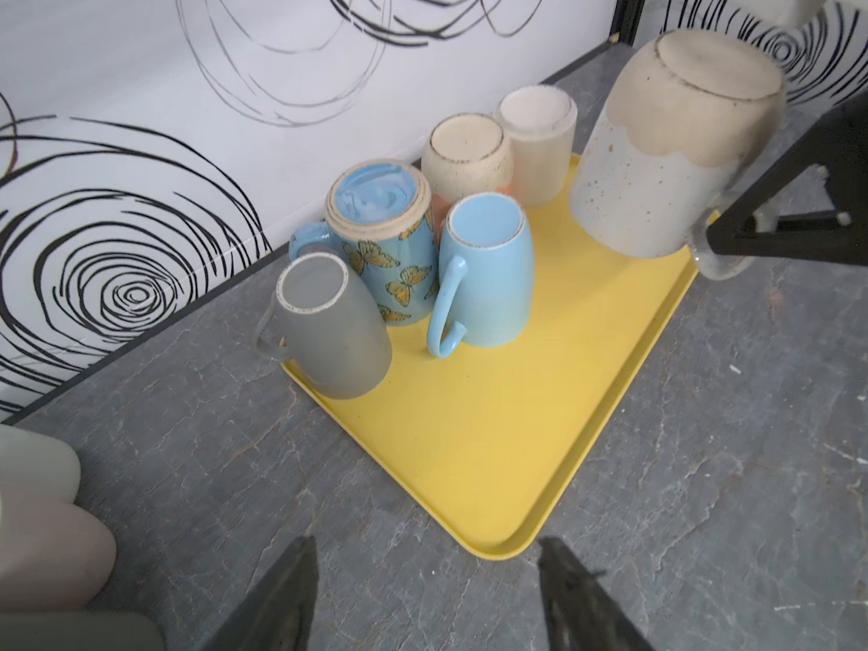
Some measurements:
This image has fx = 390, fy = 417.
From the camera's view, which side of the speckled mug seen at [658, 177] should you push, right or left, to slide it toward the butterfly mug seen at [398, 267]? right
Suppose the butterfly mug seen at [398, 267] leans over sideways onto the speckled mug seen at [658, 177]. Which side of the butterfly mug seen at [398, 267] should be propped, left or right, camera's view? right
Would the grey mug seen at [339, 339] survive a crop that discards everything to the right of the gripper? yes
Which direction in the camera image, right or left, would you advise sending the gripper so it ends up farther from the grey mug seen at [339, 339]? right
